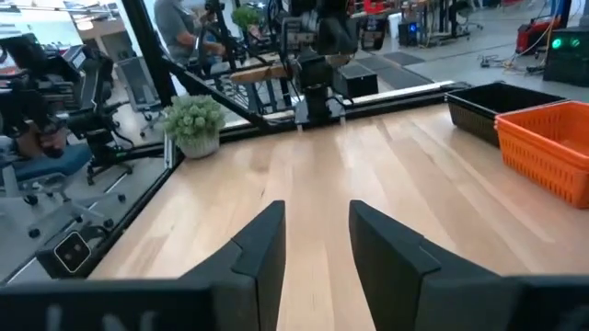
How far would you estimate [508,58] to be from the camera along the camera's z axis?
12.719 feet

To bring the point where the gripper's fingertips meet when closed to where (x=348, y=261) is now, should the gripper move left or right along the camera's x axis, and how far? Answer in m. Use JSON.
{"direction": "right", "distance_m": 0.050}

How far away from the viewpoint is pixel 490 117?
49.5cm

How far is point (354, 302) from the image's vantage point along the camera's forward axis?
0.930 ft

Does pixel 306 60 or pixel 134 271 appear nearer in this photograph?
pixel 134 271

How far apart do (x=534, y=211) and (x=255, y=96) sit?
10.024 ft

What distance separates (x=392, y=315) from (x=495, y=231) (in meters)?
0.33

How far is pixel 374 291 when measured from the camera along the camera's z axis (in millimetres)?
85

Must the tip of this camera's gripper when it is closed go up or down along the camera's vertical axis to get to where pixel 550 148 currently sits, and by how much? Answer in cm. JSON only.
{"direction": "up", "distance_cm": 3.8}

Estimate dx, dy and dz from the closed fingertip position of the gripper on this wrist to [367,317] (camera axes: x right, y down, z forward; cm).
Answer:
(5.5, 11.9, 15.8)

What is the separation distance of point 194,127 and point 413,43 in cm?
548.8

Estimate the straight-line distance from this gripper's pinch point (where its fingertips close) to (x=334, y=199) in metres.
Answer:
0.35

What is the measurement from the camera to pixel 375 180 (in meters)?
0.48

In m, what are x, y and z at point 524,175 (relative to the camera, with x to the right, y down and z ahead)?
(0.322, 0.013, 0.414)

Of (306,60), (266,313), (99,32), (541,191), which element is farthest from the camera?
(99,32)

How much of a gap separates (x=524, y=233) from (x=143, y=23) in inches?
33.24

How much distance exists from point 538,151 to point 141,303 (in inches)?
18.22

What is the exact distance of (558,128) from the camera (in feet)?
1.46

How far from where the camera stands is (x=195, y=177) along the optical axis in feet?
2.15

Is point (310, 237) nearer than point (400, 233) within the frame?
No

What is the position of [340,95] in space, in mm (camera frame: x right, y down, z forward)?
(132, -204, 862)

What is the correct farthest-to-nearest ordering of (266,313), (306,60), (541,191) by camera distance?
(306,60), (541,191), (266,313)

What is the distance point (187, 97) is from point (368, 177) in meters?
0.50

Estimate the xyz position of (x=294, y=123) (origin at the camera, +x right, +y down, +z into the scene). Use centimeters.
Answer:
(-0.1, -11.5, 81.7)

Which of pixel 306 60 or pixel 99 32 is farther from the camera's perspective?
pixel 99 32

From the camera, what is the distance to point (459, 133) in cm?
58.1

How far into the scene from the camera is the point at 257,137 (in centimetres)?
82.8
